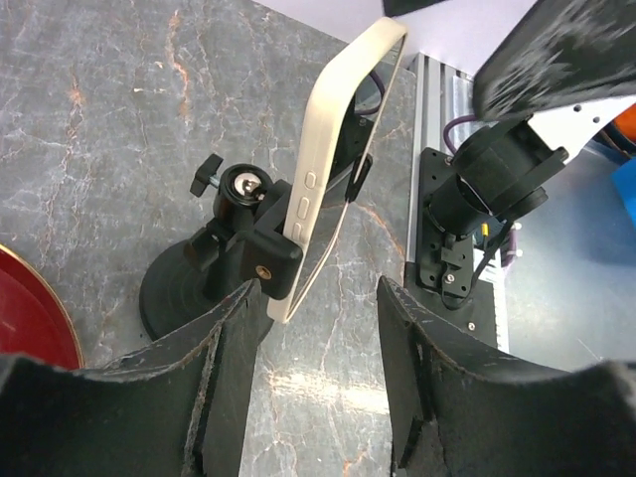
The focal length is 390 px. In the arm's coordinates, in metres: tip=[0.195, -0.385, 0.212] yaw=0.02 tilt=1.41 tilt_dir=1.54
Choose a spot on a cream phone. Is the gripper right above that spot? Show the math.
Cream phone: pixel (381, 44)
Going straight down, the gripper lands at: (291, 324)
Gap right in the image ≈ 0.002 m
Gap up in the image ≈ 0.063 m
Image right, in the arm's axes = (cos(yaw), sin(yaw)) = (cos(0.02), sin(0.02)) = (1.000, 0.020)
Image up, in the arm's axes = (-sin(yaw), cos(yaw)) = (-0.020, 1.000)
Move = gap right × image right + gap up × image up = 0.002 × (1.000, 0.020) + 0.063 × (-0.020, 1.000) = (0.001, 0.063) m
New position = tip + move = (0.195, -0.385) + (0.001, 0.063) = (0.196, -0.322) m
Distance to move = √(0.001² + 0.063²) = 0.063 m
Lined up (within 0.02 m)? 0.063 ≥ 0.02, so no
